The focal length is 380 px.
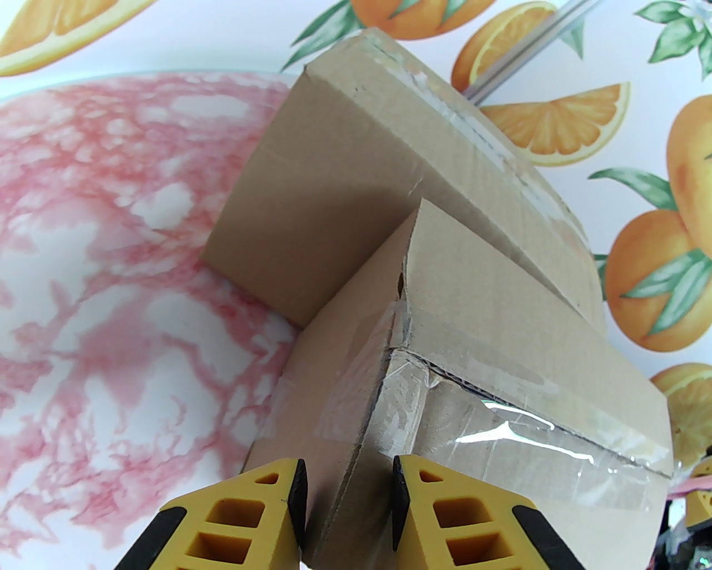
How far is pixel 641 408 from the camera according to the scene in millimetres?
154

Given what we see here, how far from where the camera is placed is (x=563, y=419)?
12.2cm

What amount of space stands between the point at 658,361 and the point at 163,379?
785mm

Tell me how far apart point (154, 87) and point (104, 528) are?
1.234 ft

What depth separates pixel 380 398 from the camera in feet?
0.30

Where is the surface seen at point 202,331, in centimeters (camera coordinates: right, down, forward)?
(-9.7, 3.0, 24.0)

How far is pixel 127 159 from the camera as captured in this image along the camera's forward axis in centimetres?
25.3

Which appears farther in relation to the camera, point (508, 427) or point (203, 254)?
point (203, 254)

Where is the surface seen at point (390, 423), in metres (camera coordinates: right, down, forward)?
(0.011, 0.035, 0.090)

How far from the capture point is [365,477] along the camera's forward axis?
0.08 meters

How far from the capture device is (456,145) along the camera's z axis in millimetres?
172

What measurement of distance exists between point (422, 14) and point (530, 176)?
1.194 feet

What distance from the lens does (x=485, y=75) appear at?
0.62 metres

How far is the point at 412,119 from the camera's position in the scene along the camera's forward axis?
6.25 inches

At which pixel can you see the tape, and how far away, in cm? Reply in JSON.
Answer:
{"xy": [500, 432], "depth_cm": 10.7}

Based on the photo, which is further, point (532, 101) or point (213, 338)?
point (532, 101)

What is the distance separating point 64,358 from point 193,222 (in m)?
0.14

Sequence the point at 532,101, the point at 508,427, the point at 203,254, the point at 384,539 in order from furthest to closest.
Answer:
the point at 532,101, the point at 203,254, the point at 508,427, the point at 384,539
